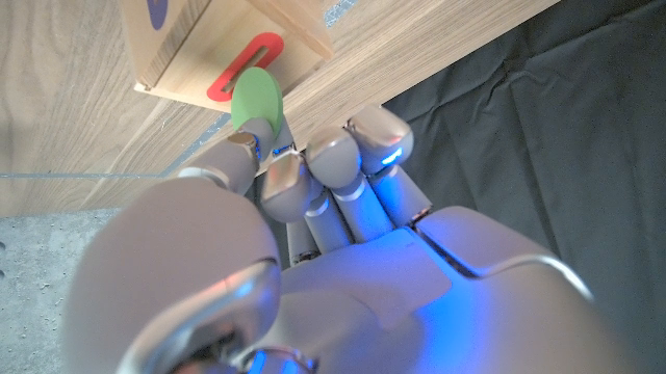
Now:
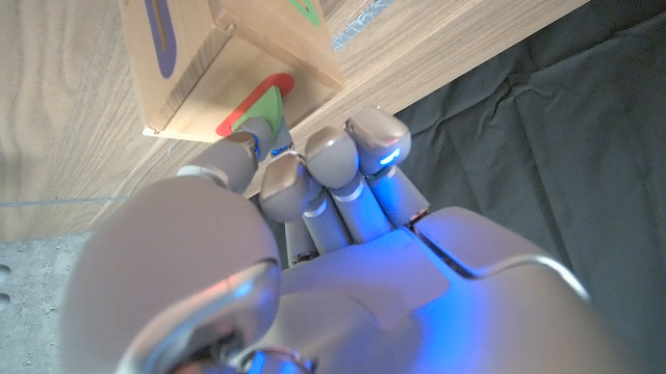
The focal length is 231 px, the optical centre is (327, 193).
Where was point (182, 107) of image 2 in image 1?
[173, 61]
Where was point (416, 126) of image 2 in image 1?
[412, 111]
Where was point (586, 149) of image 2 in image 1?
[577, 135]
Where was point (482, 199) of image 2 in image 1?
[474, 185]
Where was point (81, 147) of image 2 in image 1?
[73, 116]
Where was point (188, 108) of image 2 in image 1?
[180, 63]
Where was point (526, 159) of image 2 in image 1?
[518, 145]
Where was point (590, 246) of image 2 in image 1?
[577, 231]
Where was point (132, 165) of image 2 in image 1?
[126, 139]
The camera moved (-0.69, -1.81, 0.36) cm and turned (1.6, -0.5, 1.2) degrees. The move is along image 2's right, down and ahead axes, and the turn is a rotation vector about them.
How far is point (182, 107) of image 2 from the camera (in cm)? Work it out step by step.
In image 1: (173, 61)
Lens distortion: small, but non-square pixels can throw off triangulation
Depth by eye ≈ 12.1 cm
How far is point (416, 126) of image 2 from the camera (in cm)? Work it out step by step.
In image 1: (412, 111)
Lens distortion: small, but non-square pixels can throw off triangulation
Depth by eye ≈ 47.9 cm
